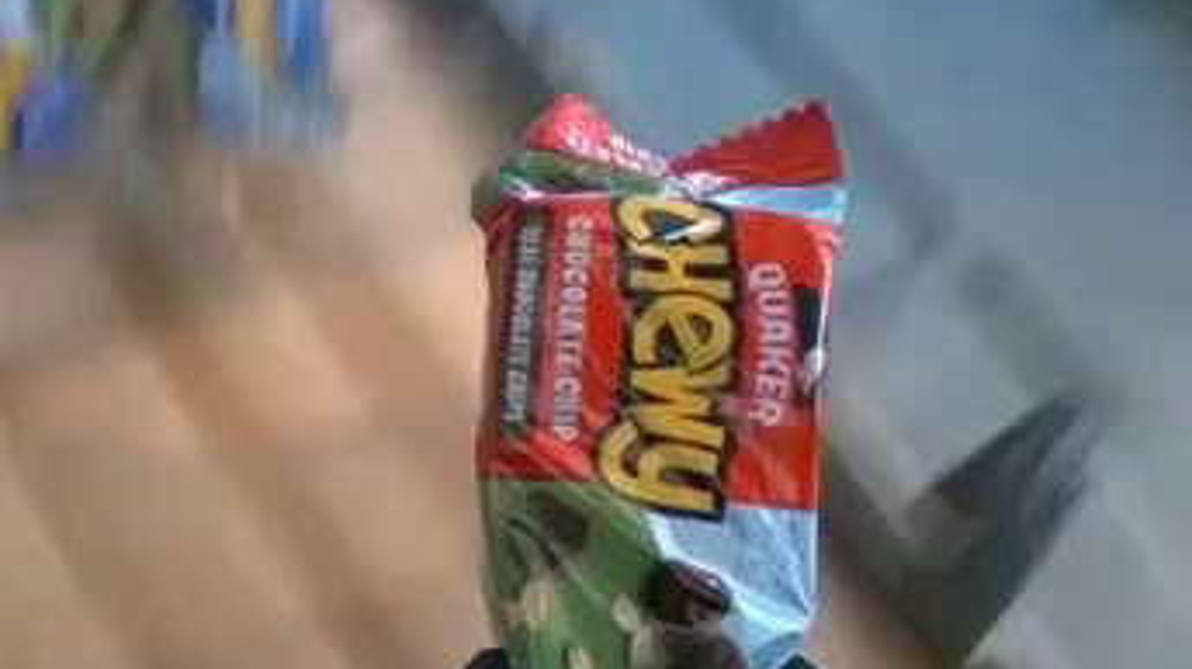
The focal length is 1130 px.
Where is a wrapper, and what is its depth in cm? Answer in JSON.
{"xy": [656, 258], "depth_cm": 10.7}
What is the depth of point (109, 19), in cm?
32.8
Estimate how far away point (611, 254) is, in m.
0.107
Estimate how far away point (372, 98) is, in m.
0.367
